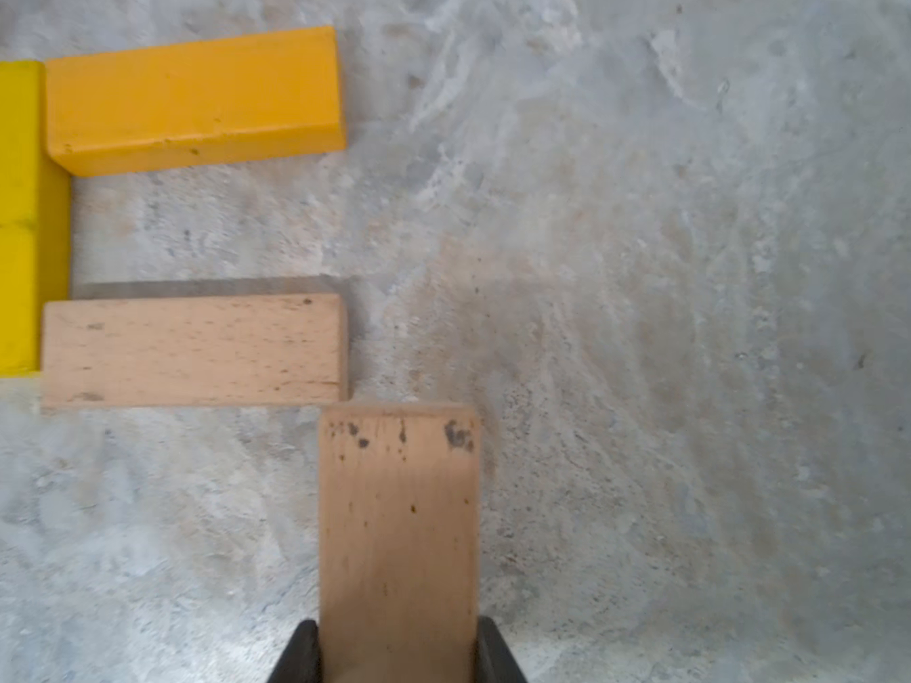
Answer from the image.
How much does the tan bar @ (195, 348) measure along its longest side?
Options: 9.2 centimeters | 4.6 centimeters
9.2 centimeters
